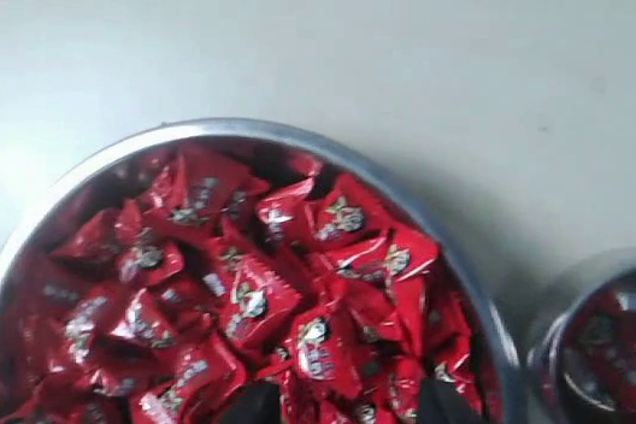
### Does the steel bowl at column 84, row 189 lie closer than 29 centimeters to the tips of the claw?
yes

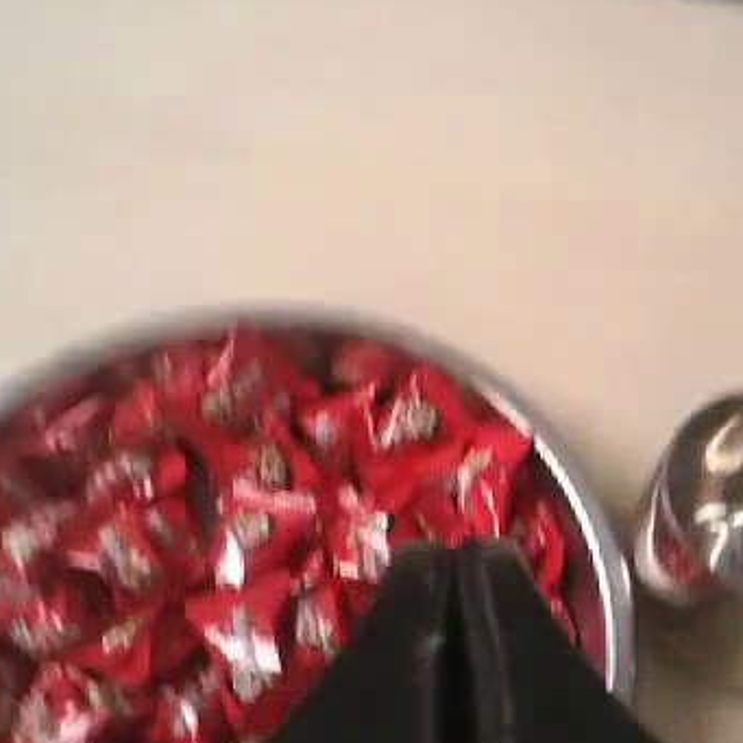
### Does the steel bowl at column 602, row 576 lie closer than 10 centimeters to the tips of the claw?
no

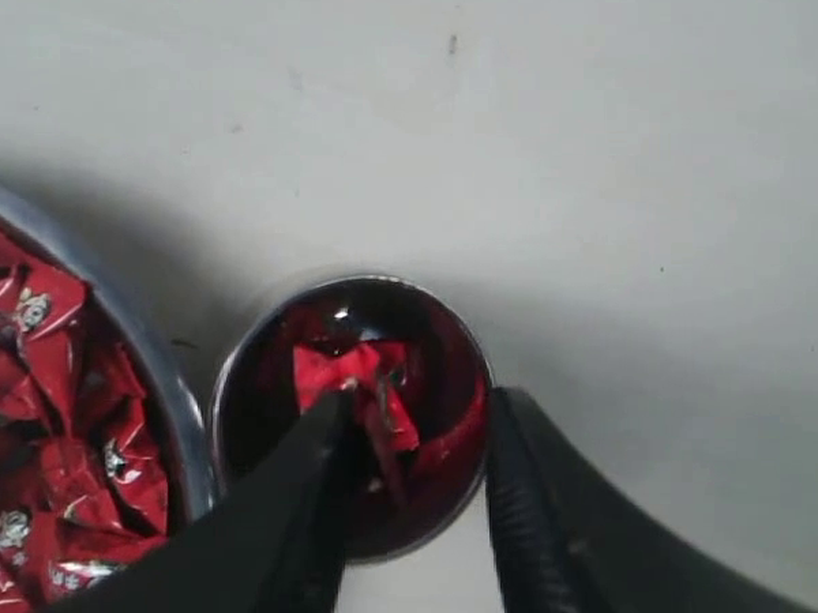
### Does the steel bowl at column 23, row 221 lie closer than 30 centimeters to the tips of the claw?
yes

